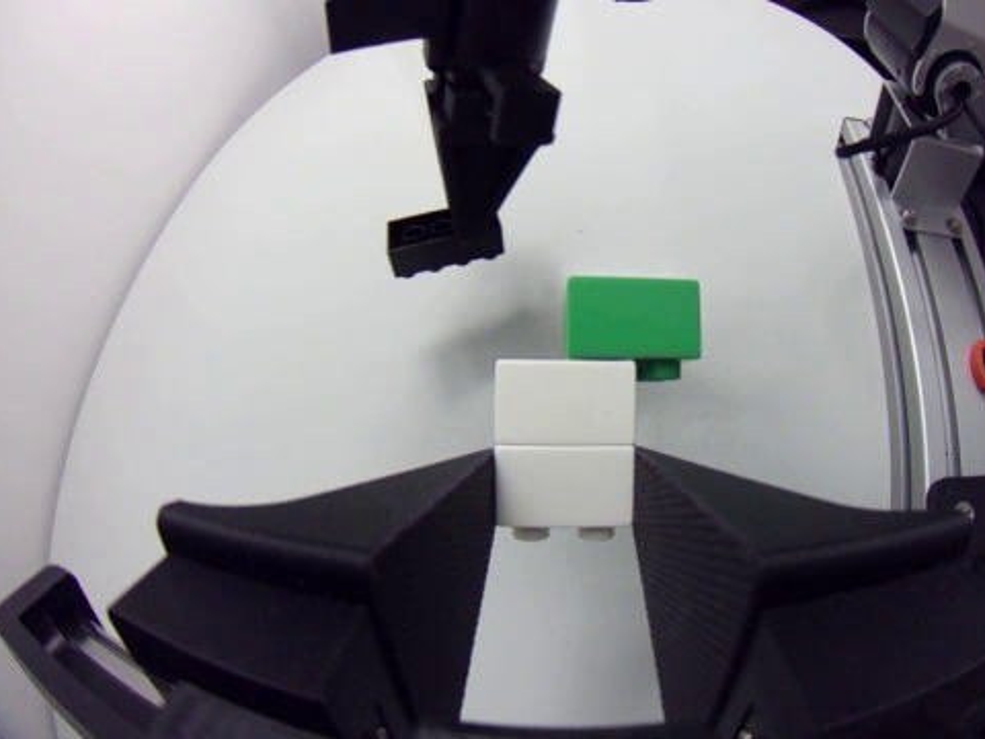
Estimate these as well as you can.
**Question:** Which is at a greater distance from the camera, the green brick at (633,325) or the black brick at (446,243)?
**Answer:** The more distant is the black brick.

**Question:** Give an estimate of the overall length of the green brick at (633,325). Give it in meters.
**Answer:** About 0.032 m, I think.

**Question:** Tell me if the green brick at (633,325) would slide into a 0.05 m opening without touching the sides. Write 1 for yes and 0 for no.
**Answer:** 1

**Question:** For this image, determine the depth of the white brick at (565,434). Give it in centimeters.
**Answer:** Approximately 10.5 cm.

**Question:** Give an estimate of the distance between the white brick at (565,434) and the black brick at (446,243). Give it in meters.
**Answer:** ~0.160 m

